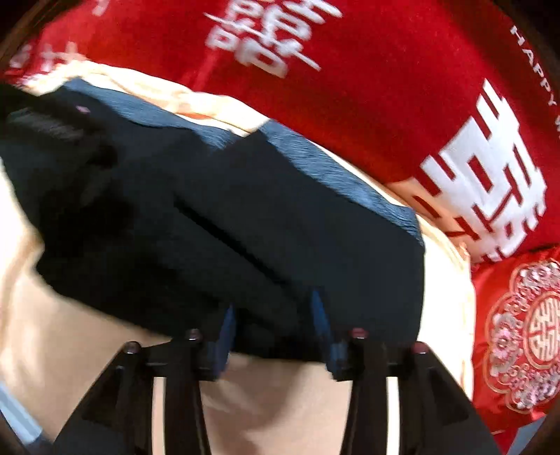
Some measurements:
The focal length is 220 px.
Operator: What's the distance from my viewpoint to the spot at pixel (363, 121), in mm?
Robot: Roughly 228 mm
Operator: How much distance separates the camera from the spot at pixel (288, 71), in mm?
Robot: Roughly 209 mm
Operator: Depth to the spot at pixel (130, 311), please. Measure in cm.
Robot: Roughly 12.6 cm
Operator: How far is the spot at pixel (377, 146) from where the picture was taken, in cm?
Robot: Roughly 24.7 cm
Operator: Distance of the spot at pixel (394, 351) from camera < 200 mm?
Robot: Yes
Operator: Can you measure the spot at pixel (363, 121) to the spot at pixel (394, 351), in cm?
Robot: Roughly 25.8 cm
